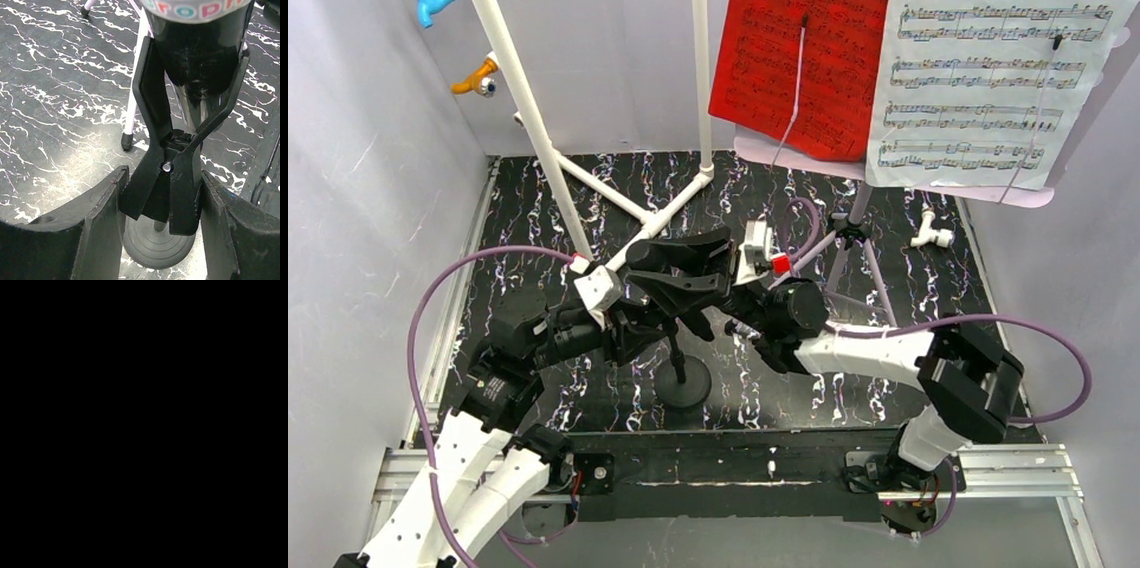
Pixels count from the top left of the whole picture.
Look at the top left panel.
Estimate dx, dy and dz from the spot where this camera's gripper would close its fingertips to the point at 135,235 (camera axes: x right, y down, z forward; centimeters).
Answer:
(-1.8, 11.7, 21.3)

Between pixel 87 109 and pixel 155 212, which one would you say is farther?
pixel 87 109

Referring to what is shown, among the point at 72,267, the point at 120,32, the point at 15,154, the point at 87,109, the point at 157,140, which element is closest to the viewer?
the point at 72,267

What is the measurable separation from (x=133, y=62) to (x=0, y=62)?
0.26 metres

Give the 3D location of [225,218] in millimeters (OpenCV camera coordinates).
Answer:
(27, 25, 78)

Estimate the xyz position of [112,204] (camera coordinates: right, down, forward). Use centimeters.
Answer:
(-1.1, 2.6, 10.4)

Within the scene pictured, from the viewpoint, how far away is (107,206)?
95 mm

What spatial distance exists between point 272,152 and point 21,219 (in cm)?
42.4

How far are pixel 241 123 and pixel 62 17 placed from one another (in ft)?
1.54

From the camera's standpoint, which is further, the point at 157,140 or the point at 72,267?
the point at 157,140

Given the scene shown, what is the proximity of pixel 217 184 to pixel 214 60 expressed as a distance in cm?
5.3

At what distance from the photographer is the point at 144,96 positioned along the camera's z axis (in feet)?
0.34

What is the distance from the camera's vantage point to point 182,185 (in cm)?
11.3

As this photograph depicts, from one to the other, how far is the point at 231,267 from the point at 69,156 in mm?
386

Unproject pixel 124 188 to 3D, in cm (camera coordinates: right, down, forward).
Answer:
(-0.7, 2.3, 12.1)

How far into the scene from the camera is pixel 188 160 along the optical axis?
4.35 inches

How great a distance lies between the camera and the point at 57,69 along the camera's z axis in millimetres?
525

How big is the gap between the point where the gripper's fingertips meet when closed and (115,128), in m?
0.32

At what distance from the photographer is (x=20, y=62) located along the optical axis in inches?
20.94

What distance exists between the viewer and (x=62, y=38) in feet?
1.87

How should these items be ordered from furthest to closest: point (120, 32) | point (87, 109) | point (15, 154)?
point (120, 32) > point (87, 109) > point (15, 154)

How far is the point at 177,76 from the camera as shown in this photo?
105mm

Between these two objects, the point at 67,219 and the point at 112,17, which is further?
the point at 112,17

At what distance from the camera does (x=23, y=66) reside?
52.6 centimetres

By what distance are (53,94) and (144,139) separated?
0.641ft

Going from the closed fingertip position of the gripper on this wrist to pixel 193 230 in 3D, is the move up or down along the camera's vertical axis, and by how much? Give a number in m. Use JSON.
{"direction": "down", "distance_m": 0.024}

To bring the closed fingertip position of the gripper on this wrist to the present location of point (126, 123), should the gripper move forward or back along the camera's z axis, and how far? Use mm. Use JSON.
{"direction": "forward", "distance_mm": 267}
